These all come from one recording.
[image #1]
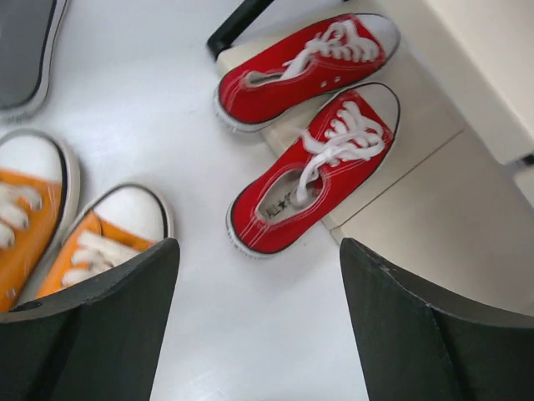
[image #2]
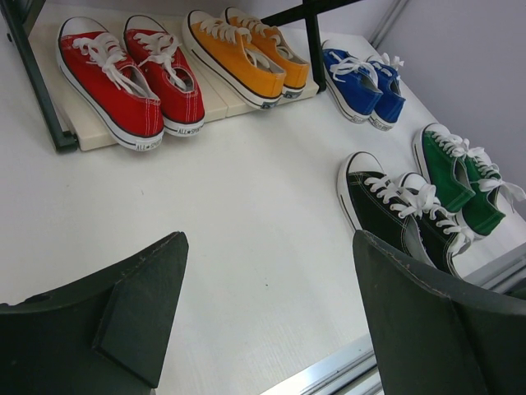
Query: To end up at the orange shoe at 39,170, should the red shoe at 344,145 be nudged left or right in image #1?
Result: Left
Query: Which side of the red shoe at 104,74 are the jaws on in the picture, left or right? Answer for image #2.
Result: Right
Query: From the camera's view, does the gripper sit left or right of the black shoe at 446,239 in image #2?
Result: Left
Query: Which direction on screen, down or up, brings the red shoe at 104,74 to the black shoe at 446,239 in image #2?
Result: Down
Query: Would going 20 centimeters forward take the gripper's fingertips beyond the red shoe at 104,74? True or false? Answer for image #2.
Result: False
